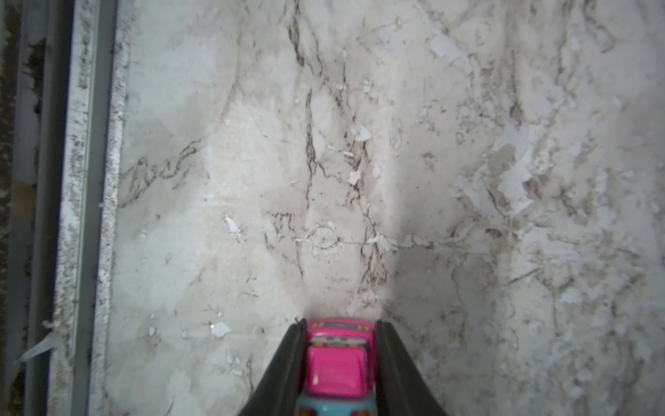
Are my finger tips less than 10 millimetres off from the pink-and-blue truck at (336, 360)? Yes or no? no
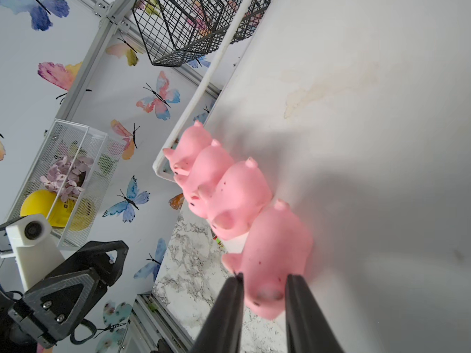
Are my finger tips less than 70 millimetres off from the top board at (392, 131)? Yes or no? no
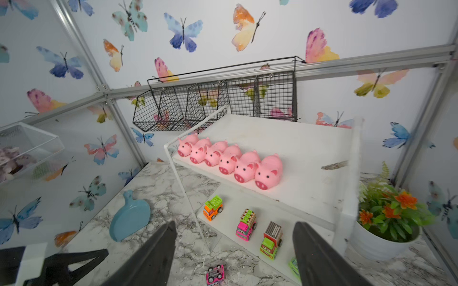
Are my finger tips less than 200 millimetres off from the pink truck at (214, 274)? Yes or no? no
